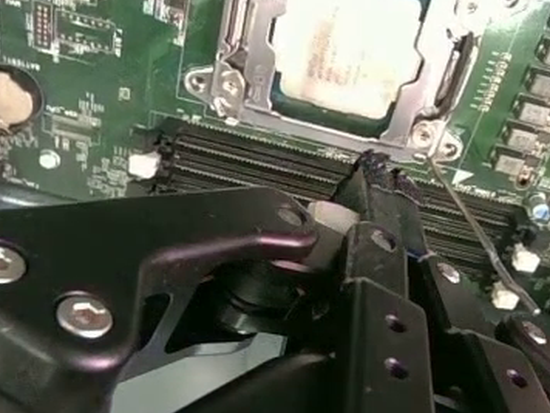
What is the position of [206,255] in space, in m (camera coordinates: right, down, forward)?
(-0.010, 0.008, 0.094)

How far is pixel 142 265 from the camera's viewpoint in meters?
0.08

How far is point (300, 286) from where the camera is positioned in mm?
111

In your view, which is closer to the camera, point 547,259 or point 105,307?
point 105,307

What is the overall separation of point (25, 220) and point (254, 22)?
138mm

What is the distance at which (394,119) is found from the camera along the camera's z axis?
211mm

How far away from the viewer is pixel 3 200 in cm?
25.1

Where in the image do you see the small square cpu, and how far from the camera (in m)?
(345, 48), 0.201 m

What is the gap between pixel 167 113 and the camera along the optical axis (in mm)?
230

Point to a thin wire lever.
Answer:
(476, 226)

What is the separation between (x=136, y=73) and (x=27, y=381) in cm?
17.1

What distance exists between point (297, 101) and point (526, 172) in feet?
0.29

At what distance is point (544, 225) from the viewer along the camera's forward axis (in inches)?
8.98

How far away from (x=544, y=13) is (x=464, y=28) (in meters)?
0.03

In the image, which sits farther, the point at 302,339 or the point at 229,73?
the point at 229,73

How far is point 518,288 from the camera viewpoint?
0.744 feet

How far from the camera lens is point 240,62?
21.2cm

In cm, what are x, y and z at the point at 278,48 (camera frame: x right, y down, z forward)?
(0.2, -5.2, 20.5)

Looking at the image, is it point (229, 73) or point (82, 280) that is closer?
point (82, 280)

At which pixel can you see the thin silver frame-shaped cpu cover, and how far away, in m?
[464,48], 0.201 m
